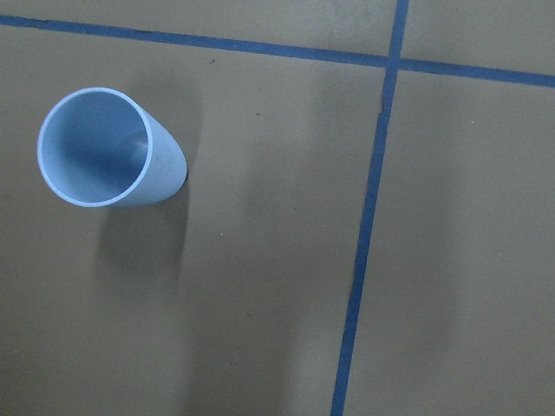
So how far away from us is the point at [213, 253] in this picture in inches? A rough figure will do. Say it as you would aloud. Fourteen inches.
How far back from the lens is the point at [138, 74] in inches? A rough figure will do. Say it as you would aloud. Fifteen inches.
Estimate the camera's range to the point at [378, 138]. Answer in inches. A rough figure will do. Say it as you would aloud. Fourteen inches.
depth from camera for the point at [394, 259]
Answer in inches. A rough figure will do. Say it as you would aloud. Thirteen inches.
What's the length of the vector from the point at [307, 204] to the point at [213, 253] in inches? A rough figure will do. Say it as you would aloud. Four inches.
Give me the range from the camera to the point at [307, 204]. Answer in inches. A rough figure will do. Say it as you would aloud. Fourteen inches.
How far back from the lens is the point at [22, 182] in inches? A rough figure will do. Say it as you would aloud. Fifteen inches.
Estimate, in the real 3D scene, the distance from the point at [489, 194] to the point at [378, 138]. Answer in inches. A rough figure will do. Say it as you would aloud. Four inches.
